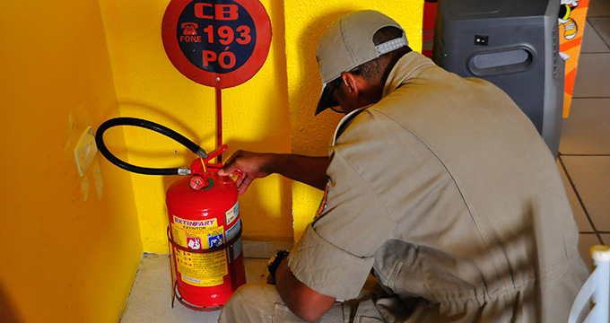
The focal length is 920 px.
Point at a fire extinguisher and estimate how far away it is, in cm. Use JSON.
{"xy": [196, 222], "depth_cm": 214.4}
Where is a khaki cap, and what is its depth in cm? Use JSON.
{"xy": [352, 47], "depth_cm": 182.2}
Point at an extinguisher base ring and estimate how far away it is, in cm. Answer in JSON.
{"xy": [190, 305], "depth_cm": 234.4}
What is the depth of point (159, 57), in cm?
226.4
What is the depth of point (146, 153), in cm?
240.6
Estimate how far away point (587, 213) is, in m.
2.72
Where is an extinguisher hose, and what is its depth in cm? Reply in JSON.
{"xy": [147, 126], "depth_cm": 201.7}
